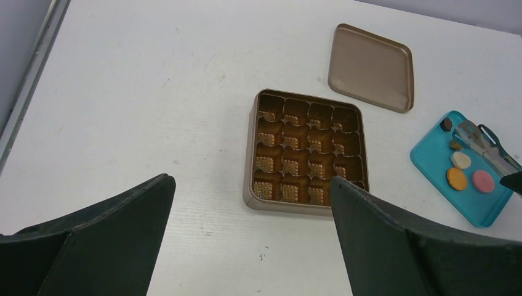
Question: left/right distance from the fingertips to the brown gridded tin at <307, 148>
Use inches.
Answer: Around 3.3 inches right.

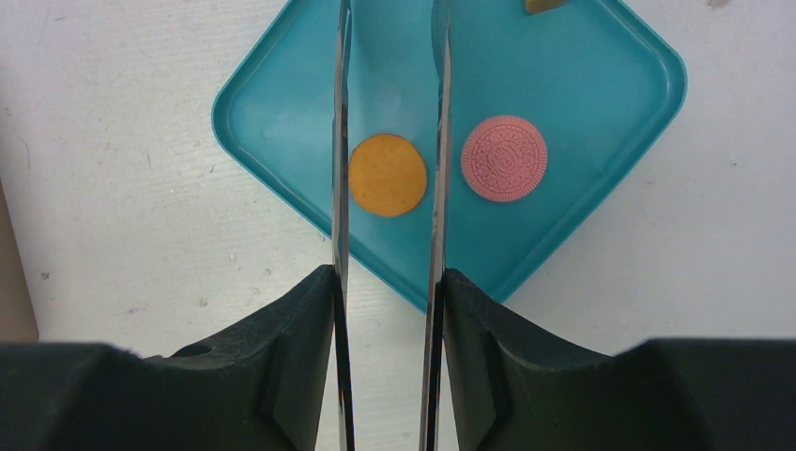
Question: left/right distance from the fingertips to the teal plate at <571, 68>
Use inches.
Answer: Around 3.8 inches right.

